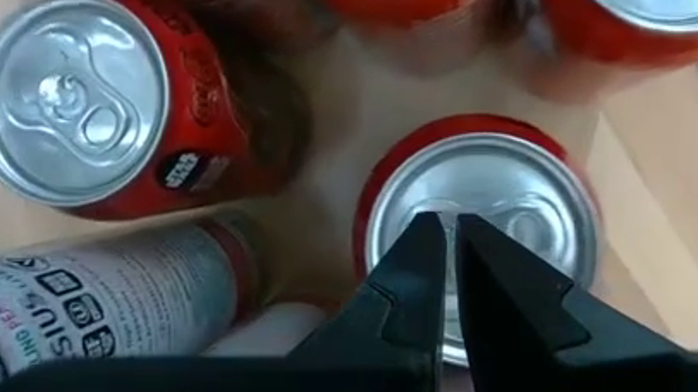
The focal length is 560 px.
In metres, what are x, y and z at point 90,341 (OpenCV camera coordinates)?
(-0.057, 0.032, 0.133)

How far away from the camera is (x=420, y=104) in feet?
0.826

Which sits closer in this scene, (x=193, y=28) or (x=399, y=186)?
(x=399, y=186)

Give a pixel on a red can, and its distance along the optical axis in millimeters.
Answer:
[528, 193], 124 millimeters

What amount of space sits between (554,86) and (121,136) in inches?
6.28

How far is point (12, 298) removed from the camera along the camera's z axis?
0.122m

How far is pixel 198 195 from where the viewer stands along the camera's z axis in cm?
16.8

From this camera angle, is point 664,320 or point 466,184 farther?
point 664,320

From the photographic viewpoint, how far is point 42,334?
12.1cm

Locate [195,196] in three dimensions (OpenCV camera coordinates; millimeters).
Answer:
(-44, 0, 167)

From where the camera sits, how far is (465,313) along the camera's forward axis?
0.094m

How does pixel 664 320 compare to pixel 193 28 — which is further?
pixel 664 320

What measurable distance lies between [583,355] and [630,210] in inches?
9.90

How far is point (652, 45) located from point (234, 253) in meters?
0.163

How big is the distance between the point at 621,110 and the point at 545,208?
7.27 inches

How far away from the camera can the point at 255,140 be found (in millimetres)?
185

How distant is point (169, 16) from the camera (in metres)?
0.150

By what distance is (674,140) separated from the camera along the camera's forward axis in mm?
270
